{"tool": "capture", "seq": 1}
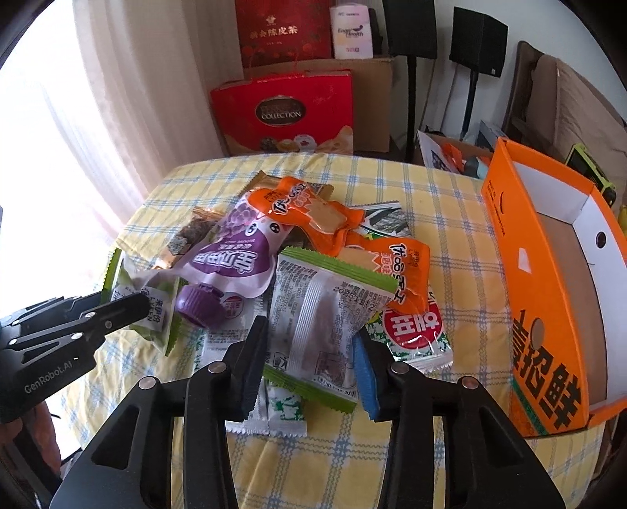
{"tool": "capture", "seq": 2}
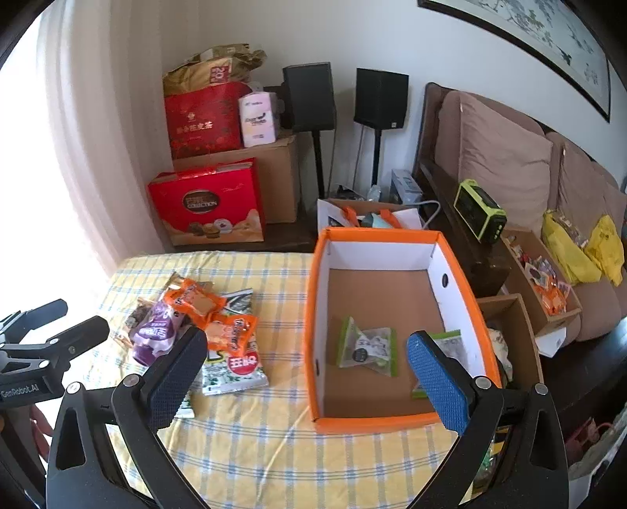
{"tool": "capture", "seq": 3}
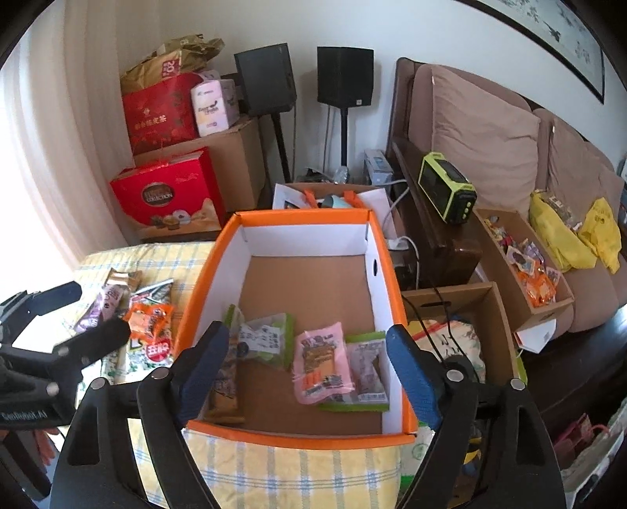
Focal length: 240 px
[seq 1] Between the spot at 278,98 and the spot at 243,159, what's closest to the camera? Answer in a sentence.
Between the spot at 278,98 and the spot at 243,159, the one that comes first in depth is the spot at 243,159.
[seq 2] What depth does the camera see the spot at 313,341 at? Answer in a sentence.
The spot at 313,341 lies at roughly 21.3 centimetres from the camera.
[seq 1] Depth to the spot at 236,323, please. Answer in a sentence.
Relative to the camera, the spot at 236,323 sits at a depth of 14.2 centimetres.
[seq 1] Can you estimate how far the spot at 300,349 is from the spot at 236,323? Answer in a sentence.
Measured in 3D, the distance from the spot at 236,323 to the spot at 300,349 is 5.3 centimetres.
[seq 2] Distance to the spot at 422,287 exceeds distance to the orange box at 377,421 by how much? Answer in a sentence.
Relative to the camera, the spot at 422,287 is deeper than the orange box at 377,421 by 18.4 centimetres.
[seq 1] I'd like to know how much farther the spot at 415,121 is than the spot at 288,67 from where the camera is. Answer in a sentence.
How much farther the spot at 415,121 is than the spot at 288,67 from the camera: 21.4 centimetres.
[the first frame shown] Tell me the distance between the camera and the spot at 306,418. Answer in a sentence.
The range from the camera to the spot at 306,418 is 11.6 centimetres.
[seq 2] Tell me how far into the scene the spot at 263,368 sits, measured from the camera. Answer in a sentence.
The spot at 263,368 is at a depth of 25.5 centimetres.
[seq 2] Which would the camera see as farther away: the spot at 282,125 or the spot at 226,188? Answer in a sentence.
Depth comparison of the spot at 282,125 and the spot at 226,188: the farther is the spot at 282,125.
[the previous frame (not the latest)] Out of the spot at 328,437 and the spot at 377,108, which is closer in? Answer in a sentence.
Depth-wise, of the spot at 328,437 and the spot at 377,108, the nearer is the spot at 328,437.
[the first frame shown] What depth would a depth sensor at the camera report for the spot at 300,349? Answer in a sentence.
Measured from the camera, the spot at 300,349 is 10.9 centimetres away.
